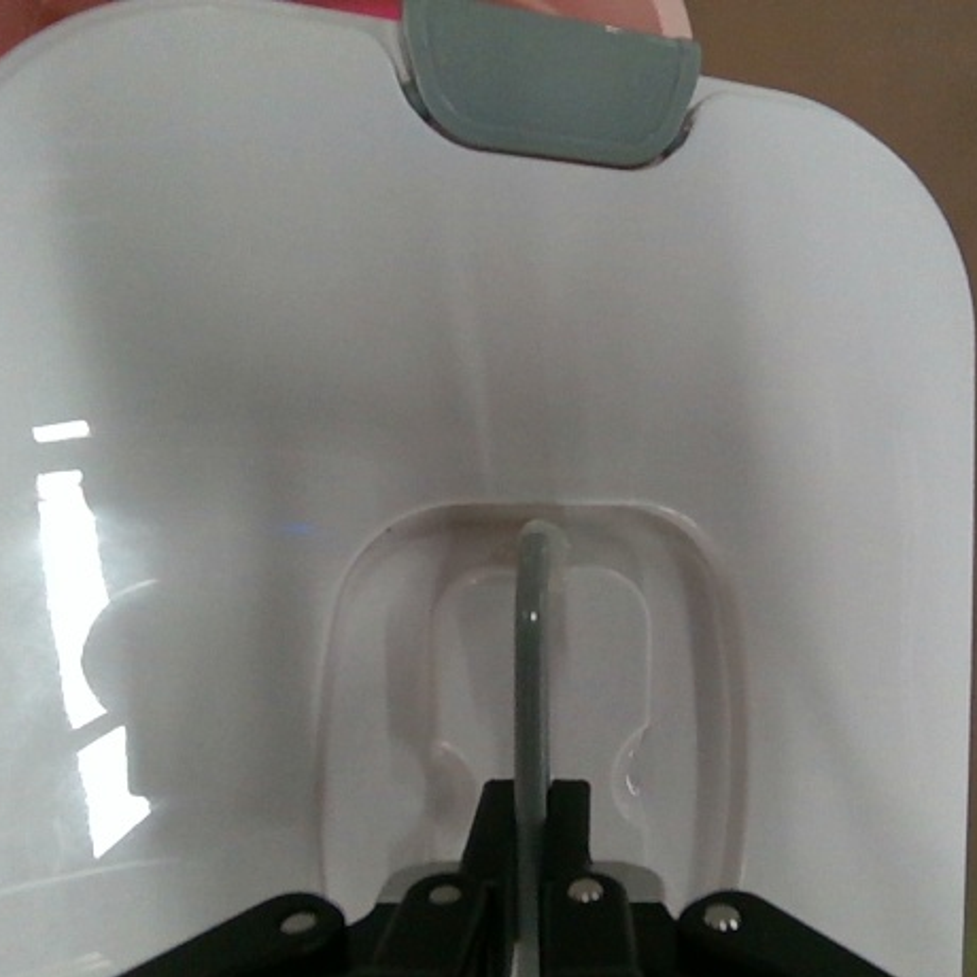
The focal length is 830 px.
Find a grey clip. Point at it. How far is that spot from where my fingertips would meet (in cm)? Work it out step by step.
Where the fingertips would meet: pixel (532, 830), depth ~ 16.4 cm
Grey clip: pixel (519, 83), depth ~ 19.3 cm
Forward = object depth - fingertip depth = 19.3 - 16.4 = 2.9 cm
Right of the fingertips ~ -0.5 cm
Down from the fingertips ~ -16.5 cm
Distance = sqrt(forward**2 + right**2 + down**2) = sqrt(2.9**2 + (-0.5)**2 + (-16.5)**2) = 16.8 cm
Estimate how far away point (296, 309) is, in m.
0.19
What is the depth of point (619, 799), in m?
0.21
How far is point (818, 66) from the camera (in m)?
0.41
